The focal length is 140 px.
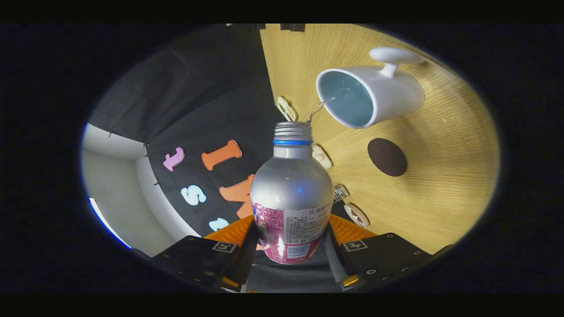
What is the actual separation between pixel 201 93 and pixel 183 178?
64.7 centimetres

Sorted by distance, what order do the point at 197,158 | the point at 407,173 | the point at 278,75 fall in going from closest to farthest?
1. the point at 407,173
2. the point at 278,75
3. the point at 197,158

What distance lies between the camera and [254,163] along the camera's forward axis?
2.686 ft

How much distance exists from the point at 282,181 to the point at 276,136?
0.035 meters

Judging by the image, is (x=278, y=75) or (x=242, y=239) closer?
(x=242, y=239)

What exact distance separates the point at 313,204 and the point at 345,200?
53.3 cm

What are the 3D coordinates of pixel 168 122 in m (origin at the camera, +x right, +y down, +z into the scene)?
(-0.834, -0.342, 0.731)

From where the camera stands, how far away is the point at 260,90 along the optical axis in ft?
2.568

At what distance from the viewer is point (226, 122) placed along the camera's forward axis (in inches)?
31.19

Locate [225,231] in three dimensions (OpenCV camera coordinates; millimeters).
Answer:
(-48, 62, 96)

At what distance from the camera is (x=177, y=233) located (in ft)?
3.156

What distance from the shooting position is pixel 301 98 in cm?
35.0

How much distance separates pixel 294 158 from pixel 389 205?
27.7cm

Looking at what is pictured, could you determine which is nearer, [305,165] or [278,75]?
[305,165]

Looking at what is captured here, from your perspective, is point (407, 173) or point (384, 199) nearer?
point (407, 173)

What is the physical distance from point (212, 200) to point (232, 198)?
14.6cm

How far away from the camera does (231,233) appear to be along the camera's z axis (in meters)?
0.094

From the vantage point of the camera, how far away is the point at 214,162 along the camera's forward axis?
0.807 meters

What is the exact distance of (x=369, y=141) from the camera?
20.8 cm

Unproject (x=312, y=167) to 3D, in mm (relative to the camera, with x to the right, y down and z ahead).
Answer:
(18, 2, 95)

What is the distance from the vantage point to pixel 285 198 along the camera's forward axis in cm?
8.4

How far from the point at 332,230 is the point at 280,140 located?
0.294 ft

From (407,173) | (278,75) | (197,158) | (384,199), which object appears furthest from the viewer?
(197,158)
